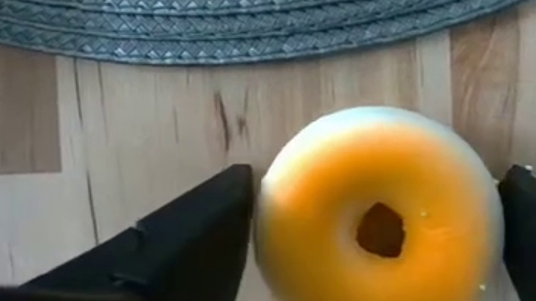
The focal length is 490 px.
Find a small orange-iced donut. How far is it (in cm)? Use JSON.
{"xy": [380, 233], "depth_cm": 9.8}
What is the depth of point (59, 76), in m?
0.109
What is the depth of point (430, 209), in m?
0.091
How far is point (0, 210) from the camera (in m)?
0.113
